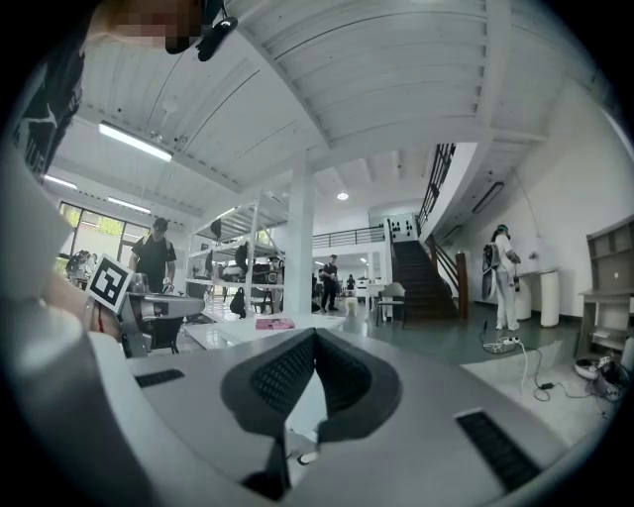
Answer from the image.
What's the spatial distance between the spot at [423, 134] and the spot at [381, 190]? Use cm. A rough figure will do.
It's about 600 cm.
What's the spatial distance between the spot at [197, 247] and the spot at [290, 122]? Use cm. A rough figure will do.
It's about 532 cm.
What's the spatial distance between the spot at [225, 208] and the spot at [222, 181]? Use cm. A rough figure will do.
It's about 83 cm.
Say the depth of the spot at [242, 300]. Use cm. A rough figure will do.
118 cm or so.
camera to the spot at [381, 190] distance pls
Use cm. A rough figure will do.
Around 669 cm.
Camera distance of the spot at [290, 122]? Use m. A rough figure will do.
Close to 1.43 m.
